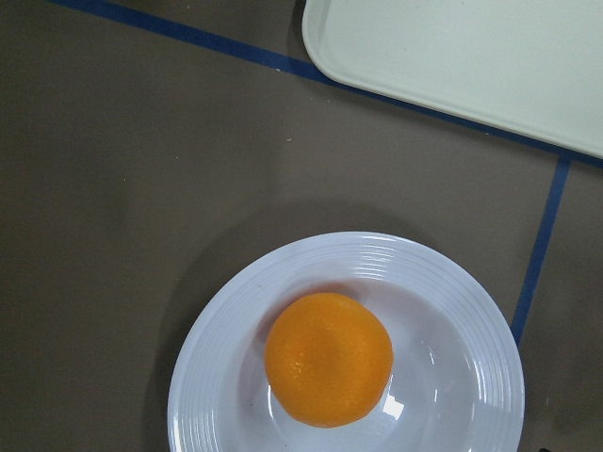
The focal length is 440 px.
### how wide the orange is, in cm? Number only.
7.5

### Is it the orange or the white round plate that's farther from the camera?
white round plate

